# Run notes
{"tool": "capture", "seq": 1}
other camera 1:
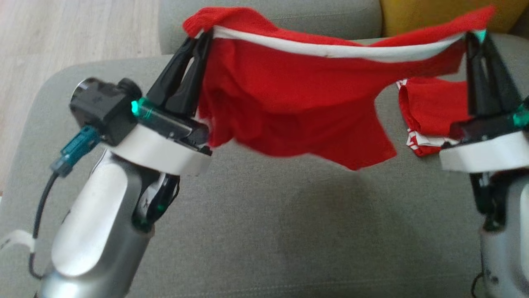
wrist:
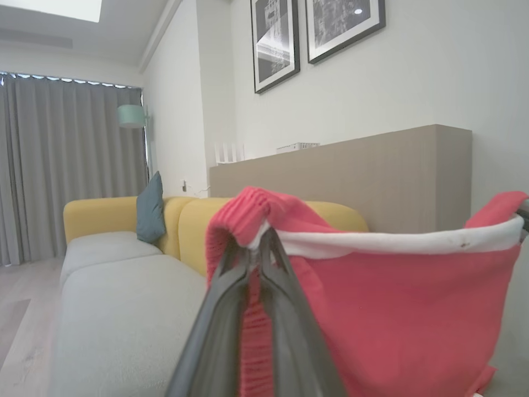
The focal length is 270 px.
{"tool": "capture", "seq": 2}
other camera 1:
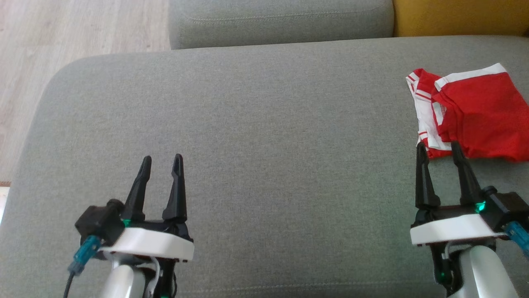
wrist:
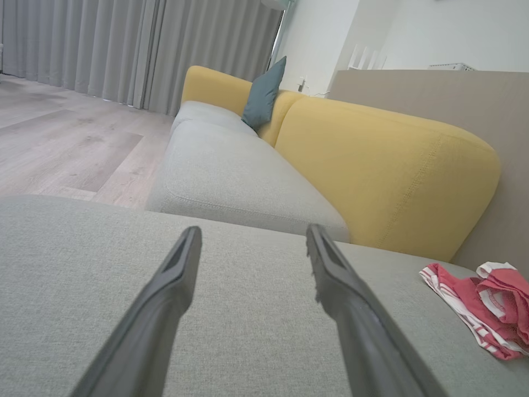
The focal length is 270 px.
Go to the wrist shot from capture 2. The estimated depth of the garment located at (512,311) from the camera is 0.37 meters.
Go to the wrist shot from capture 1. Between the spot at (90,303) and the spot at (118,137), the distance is 3.04 meters.
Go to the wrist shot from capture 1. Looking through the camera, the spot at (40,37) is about 2.68 meters away.
